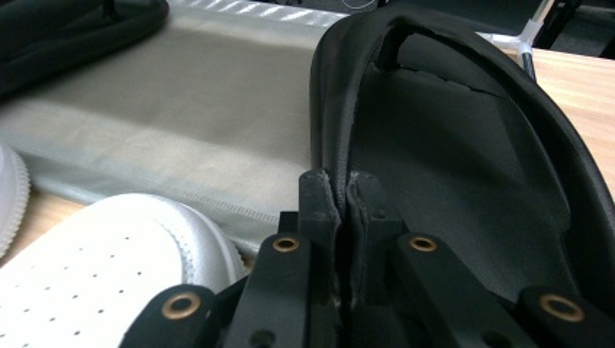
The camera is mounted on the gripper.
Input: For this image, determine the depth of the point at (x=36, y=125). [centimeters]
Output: Maybe 21.9 centimeters.
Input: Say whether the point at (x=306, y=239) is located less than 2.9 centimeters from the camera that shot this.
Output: nope
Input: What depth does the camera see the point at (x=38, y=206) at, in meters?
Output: Around 0.182 meters.
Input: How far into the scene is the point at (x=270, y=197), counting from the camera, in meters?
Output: Looks like 0.184 meters.
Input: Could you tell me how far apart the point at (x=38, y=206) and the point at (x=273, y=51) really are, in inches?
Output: Straight line: 8.2 inches.
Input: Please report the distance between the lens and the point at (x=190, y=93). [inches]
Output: That's 9.6 inches.
